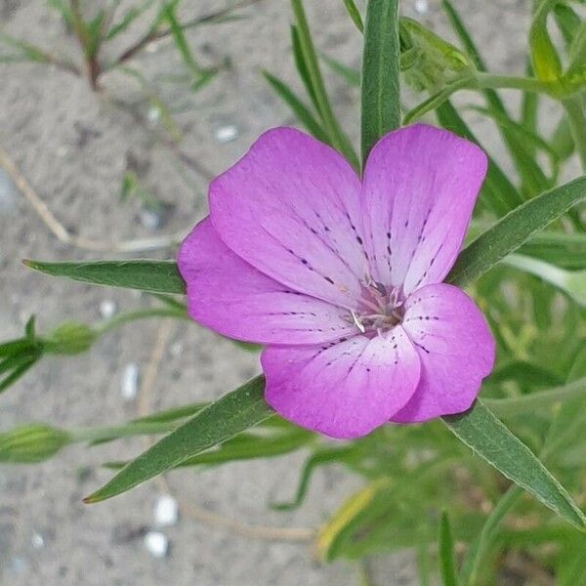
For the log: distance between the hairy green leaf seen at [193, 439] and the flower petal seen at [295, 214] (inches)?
About 1.3in, straight-line.

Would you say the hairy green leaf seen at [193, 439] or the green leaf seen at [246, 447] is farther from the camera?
The green leaf is further away.

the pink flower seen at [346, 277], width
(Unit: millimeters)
About 40mm.

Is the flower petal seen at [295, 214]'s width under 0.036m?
yes

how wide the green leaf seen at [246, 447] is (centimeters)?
The green leaf seen at [246, 447]: about 0.4cm.

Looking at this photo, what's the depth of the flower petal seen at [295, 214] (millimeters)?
It's roughly 174mm from the lens.

